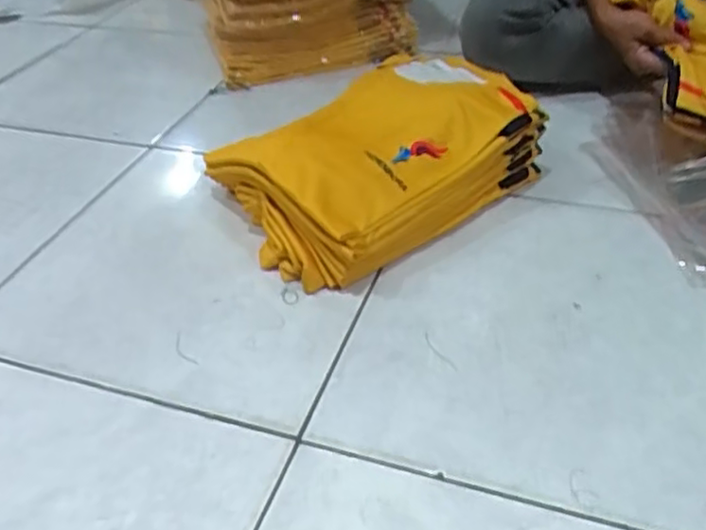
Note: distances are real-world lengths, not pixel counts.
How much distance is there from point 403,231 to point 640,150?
13.64 inches

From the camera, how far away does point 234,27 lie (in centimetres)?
103.8

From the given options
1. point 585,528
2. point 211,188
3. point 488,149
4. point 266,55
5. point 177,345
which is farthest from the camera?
point 266,55

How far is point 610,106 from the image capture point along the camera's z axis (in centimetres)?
96.0

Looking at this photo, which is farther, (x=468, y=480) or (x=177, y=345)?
(x=177, y=345)

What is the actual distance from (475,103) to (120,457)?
1.732 ft

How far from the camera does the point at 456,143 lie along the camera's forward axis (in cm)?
74.9

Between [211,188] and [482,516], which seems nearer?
[482,516]

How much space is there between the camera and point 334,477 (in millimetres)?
547

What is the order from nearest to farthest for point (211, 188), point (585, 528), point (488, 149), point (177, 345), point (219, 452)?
1. point (585, 528)
2. point (219, 452)
3. point (177, 345)
4. point (488, 149)
5. point (211, 188)

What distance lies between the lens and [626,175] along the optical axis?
32.77 inches

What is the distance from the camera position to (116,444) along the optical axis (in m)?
0.580

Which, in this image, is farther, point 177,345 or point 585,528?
point 177,345

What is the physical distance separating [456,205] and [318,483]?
35.1cm

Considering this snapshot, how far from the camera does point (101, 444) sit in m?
0.580

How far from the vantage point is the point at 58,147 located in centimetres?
102.6

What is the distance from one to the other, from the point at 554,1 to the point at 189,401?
2.523ft

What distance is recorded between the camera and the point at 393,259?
0.728 m

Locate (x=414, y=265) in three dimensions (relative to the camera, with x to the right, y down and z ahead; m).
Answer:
(0.068, 0.001, 0.740)

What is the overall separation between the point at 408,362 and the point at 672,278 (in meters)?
0.283

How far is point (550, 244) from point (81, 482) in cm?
51.7

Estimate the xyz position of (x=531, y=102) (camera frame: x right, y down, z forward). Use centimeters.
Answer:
(21.2, -19.3, 80.2)

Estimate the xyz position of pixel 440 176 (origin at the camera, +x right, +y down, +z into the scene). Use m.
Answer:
(0.095, -0.096, 0.736)
